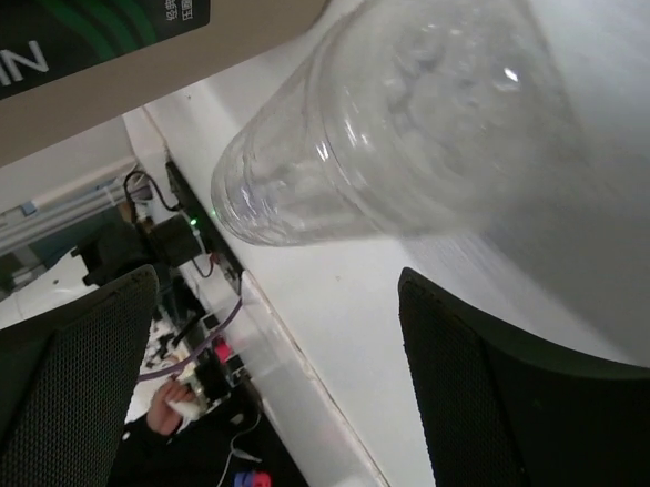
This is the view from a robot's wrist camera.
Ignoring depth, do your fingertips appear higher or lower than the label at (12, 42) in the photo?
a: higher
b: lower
b

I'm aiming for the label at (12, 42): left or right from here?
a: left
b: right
a

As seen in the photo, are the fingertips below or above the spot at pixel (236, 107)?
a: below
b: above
a

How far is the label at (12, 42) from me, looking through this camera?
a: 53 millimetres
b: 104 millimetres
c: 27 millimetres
b

